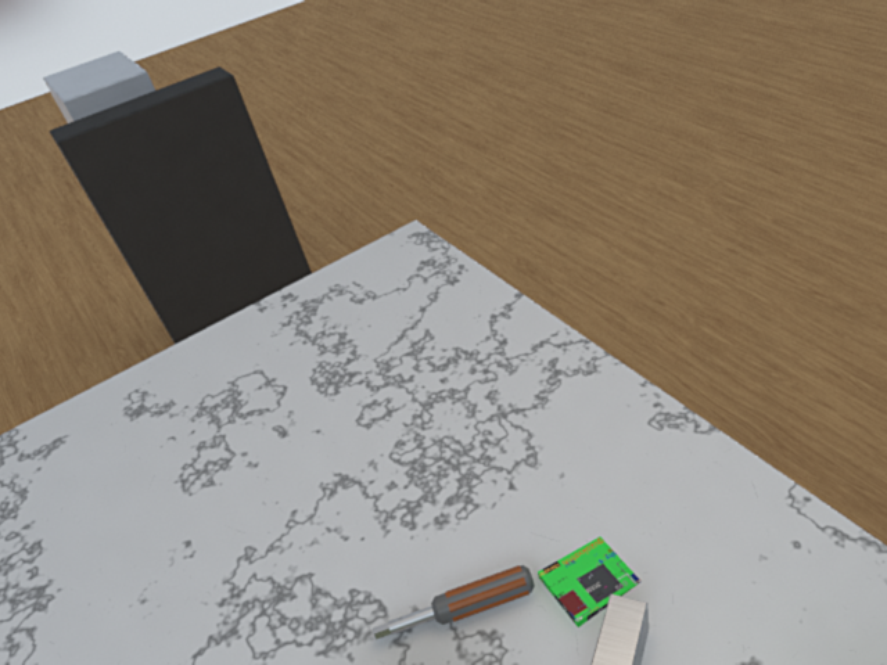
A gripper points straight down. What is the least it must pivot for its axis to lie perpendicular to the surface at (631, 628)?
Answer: 0 deg
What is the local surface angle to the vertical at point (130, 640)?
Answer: 90 deg
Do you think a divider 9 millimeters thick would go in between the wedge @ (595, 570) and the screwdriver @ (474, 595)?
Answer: no
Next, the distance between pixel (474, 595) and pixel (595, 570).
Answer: 78 millimeters
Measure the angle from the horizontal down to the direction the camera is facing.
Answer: 40 deg
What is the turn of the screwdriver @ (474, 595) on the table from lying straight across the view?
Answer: 13 deg
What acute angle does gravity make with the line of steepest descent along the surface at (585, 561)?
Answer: 82 deg
